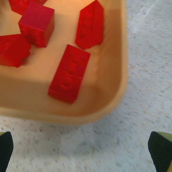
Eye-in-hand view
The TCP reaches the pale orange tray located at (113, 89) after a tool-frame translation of 3.2 centimeters to the right, 1.2 centimeters up and 4.9 centimeters forward.
